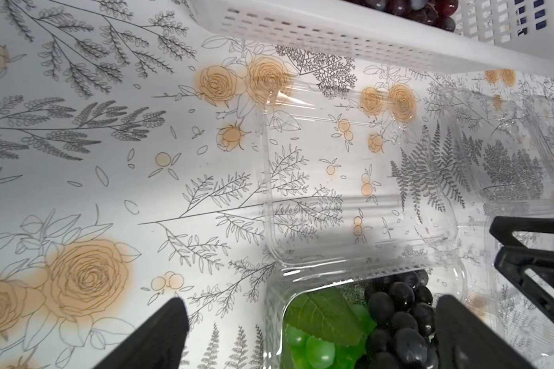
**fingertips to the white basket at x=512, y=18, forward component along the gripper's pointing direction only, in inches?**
9 inches

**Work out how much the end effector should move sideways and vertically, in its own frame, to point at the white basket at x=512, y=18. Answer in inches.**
8 inches to the right and 3 inches up

